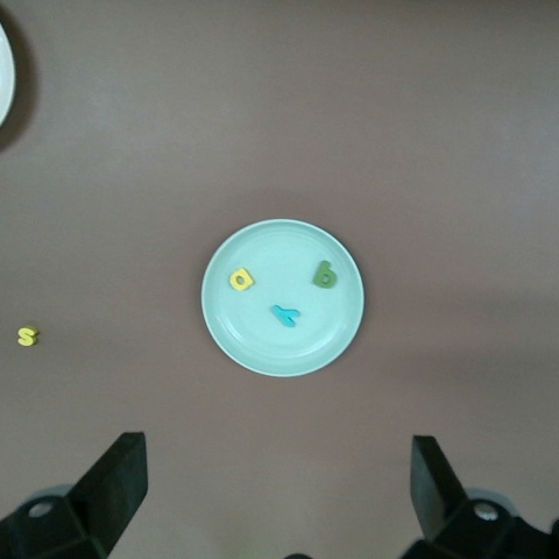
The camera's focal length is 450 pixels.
<question>Hey, is the hand aimed at the blue plate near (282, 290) to within about 1cm? (Y/N)</question>
<answer>N.</answer>
